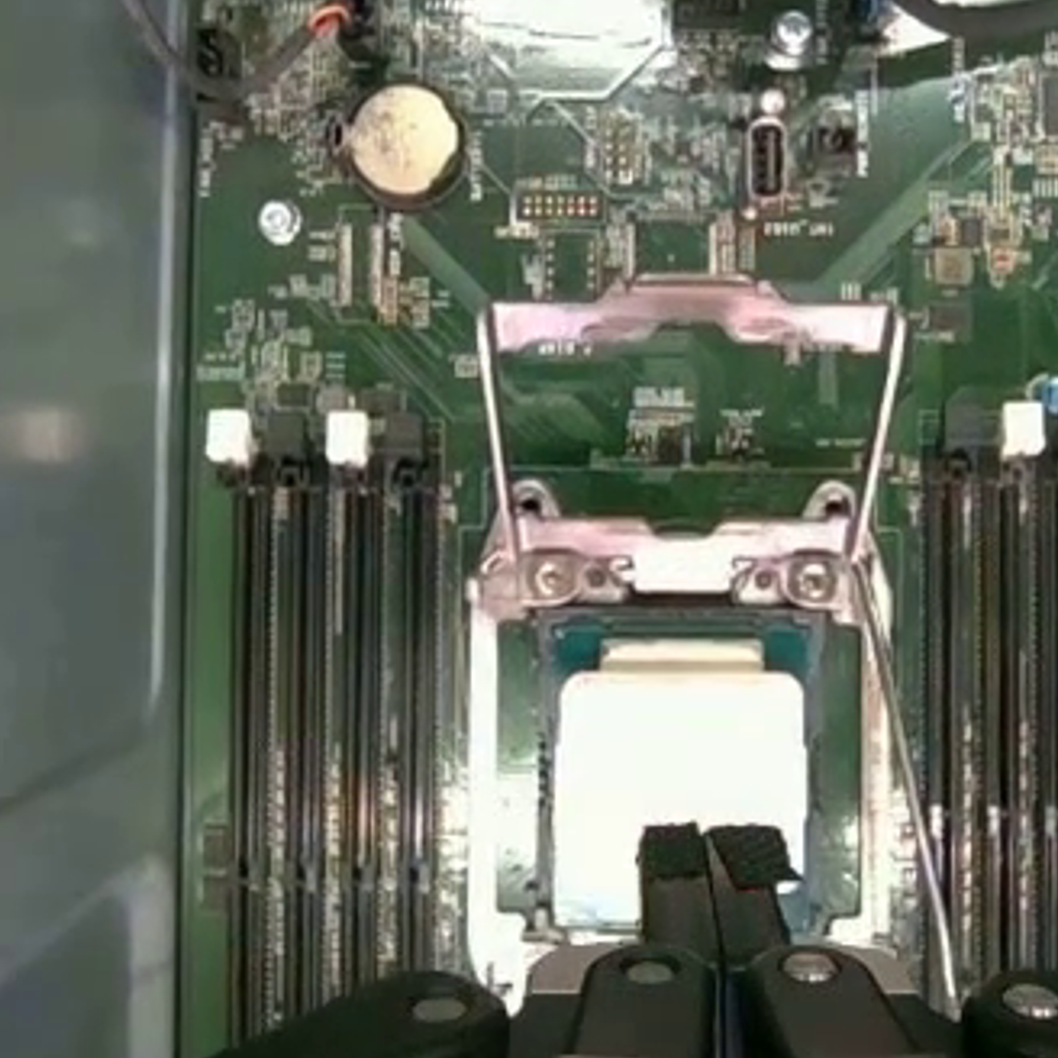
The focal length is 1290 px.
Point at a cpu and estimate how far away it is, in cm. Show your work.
Location: (675, 775)
Endpoints: (553, 783), (808, 783)
Apparent size = 808 − 553 = 255 px
Physical size ≈ 4.5 cm
Distance = focal length × physical size ÷ apparent size = 1290 × 4.5 ÷ 255 = 22.8 cm
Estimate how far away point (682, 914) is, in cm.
13.4
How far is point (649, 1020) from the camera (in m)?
0.10
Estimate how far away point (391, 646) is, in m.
0.23
